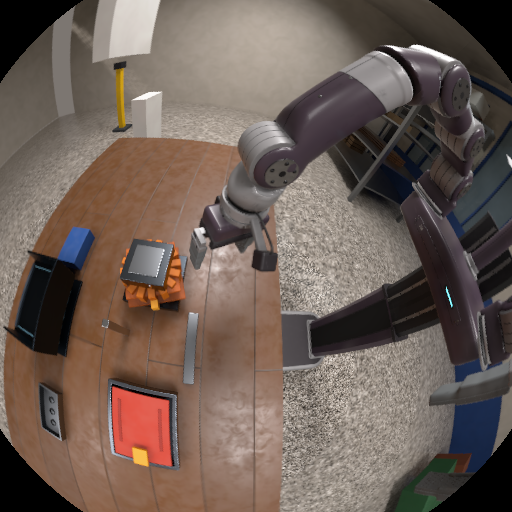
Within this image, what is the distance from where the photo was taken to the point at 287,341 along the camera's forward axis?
3.509 feet

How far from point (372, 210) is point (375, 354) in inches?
95.08

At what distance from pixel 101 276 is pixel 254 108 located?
17.161 feet

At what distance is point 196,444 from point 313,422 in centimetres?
123.4

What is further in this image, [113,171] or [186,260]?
[113,171]

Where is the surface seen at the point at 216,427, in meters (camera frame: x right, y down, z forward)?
(-0.099, 0.429, 0.318)

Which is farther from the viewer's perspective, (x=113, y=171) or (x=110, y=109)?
(x=110, y=109)

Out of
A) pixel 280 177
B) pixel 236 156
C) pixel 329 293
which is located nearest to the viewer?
pixel 280 177

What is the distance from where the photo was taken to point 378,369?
1.328 meters

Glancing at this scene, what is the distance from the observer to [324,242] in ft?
6.455

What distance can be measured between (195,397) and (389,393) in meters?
2.060

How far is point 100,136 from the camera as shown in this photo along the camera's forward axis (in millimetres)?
2080

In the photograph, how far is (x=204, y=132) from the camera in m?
2.672

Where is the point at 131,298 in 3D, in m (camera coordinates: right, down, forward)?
(-0.289, 0.099, 0.358)

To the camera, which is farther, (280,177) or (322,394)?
(322,394)

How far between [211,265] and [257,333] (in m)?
0.241

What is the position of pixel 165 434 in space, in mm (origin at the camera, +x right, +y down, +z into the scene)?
(-200, 394, 239)

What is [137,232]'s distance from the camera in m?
0.535

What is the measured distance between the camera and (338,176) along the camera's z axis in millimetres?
3041

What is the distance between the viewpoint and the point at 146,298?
1.252 ft

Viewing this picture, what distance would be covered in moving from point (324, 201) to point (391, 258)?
1325mm

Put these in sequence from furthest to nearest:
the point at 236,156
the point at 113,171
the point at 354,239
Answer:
the point at 354,239 → the point at 236,156 → the point at 113,171

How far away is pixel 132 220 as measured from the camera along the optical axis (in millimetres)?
552
